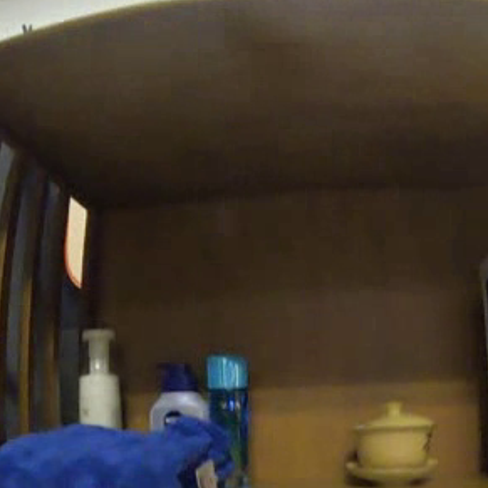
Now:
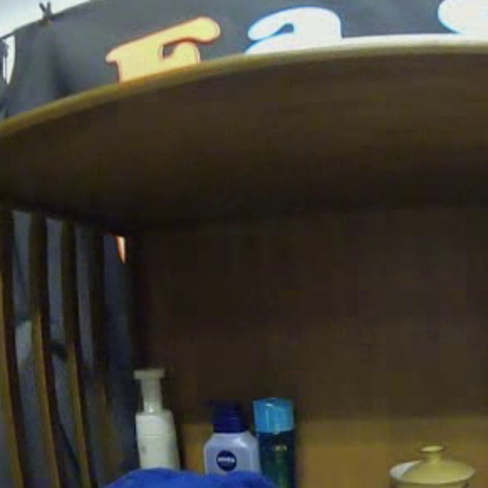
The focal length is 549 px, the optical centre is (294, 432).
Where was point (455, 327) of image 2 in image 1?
[405, 296]
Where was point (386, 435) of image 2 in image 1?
[341, 401]
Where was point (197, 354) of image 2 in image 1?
[147, 326]
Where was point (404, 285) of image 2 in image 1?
[355, 259]
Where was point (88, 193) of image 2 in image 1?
[69, 137]
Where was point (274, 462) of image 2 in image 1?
[225, 419]
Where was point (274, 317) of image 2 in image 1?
[227, 289]
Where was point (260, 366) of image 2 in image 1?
[211, 338]
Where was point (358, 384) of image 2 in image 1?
[310, 352]
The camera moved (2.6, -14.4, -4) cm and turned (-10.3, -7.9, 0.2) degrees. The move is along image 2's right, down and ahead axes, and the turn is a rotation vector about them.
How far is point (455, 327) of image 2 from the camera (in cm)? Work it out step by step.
In image 1: (405, 296)
Lens distortion: too large to triangulate
Estimated depth ≈ 55.9 cm
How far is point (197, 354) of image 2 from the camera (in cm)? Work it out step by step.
In image 1: (147, 326)
Lens distortion: too large to triangulate
Estimated depth ≈ 63.0 cm
